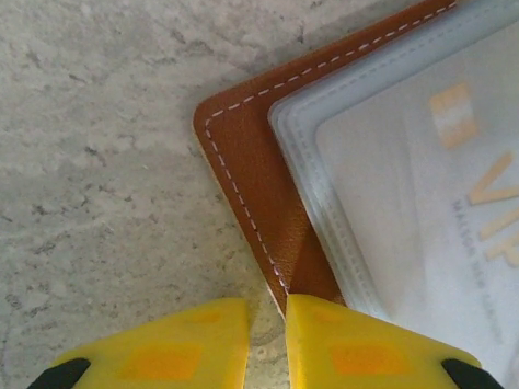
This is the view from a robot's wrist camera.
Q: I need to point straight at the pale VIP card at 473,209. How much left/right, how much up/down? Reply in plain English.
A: It needs 4.2 cm to the right and 2.4 cm up.
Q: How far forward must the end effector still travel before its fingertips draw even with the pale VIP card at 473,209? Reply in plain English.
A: 0.5 cm forward.
